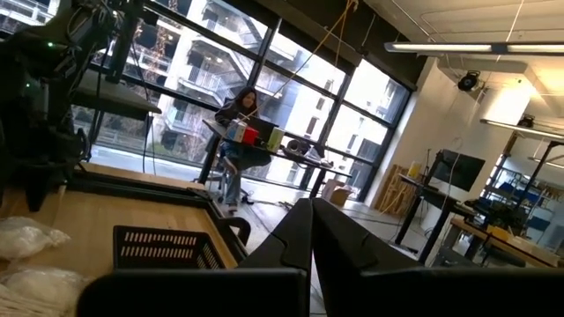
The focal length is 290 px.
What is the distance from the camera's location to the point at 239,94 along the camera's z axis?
2.839 metres

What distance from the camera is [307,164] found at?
9.592ft

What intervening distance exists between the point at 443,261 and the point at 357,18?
3.337 metres

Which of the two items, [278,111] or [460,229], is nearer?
[460,229]

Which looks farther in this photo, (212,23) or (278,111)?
(278,111)

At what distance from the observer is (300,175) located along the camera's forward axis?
4557 mm

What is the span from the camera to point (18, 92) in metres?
0.374

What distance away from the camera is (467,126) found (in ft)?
16.796

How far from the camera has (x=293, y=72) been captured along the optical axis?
4058 millimetres

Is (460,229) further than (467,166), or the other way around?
(467,166)

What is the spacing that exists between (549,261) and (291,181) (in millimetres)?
3086

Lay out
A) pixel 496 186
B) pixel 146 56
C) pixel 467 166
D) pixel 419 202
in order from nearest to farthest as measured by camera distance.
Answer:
1. pixel 467 166
2. pixel 146 56
3. pixel 419 202
4. pixel 496 186

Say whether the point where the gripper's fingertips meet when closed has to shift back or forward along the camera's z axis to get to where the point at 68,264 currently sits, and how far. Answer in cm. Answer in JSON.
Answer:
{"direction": "forward", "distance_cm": 28.7}

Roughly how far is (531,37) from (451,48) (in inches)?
38.28

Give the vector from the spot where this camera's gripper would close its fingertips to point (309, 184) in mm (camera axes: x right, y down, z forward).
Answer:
(349, 407, 4550)

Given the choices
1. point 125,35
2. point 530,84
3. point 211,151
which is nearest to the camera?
point 125,35

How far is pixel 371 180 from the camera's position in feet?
17.610

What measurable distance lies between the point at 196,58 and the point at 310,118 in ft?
6.075

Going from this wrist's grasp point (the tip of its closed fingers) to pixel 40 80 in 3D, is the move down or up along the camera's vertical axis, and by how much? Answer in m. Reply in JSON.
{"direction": "up", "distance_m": 0.136}

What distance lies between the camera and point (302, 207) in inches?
3.71

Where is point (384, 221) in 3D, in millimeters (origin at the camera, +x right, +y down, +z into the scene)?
(1664, 1084, 4883)

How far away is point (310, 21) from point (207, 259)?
3810 millimetres

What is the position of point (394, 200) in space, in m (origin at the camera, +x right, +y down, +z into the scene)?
(2.046, 0.806, 5.460)

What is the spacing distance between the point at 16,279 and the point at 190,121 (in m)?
3.440

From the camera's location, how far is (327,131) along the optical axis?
4582 millimetres

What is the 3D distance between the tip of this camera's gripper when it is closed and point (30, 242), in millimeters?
468

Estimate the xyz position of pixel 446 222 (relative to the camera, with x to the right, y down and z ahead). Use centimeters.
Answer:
(169.3, 68.4, 302.2)
